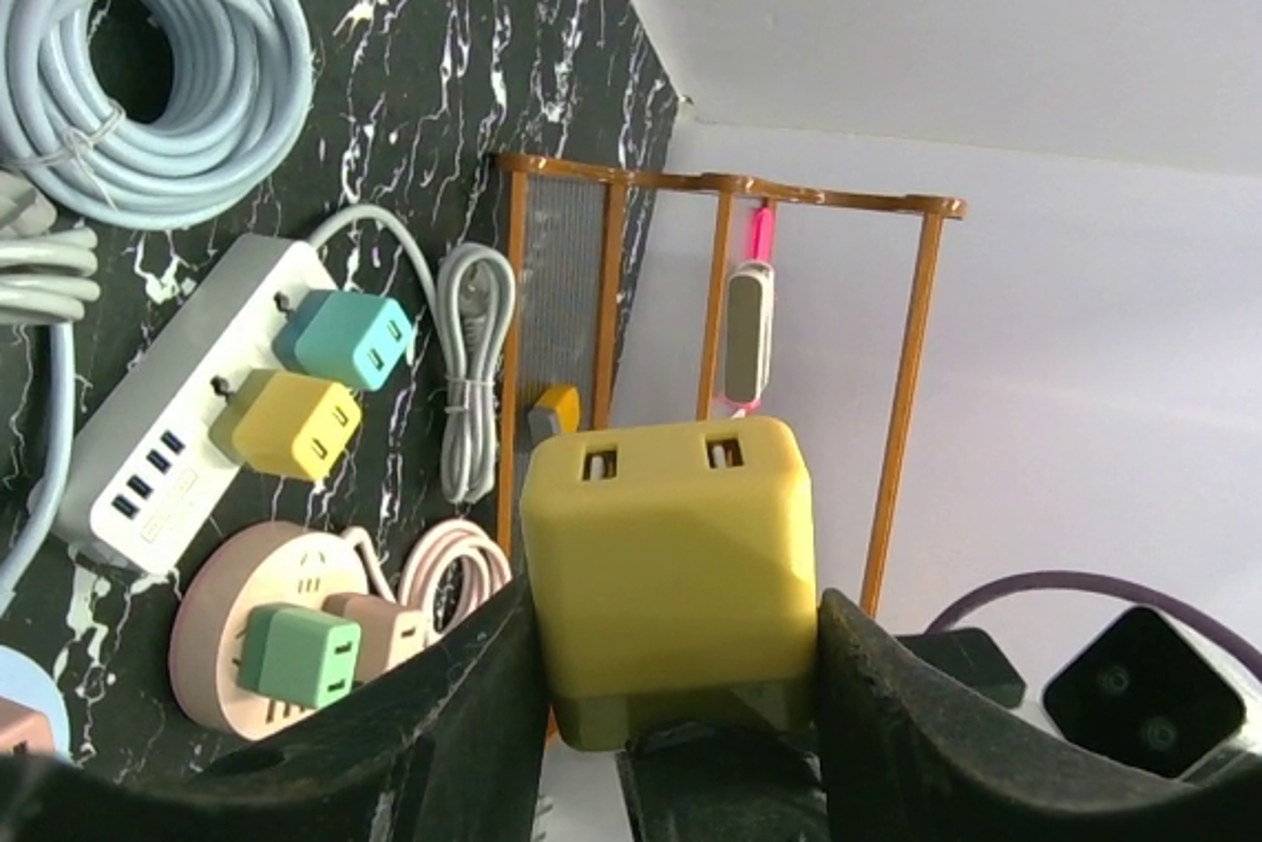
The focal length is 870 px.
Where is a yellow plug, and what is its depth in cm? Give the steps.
Location: (670, 535)
Endpoints: (658, 428), (686, 716)
Span in pixels = √((686 - 658)² + (716 - 428)²) = 289 px
True span ≈ 4.2 cm
Distance = focal length · true span / span in pixels = 870 · 4.2 / 289 = 12.6 cm
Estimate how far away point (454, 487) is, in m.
0.573
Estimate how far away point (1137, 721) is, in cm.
22.5
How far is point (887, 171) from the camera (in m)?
0.910
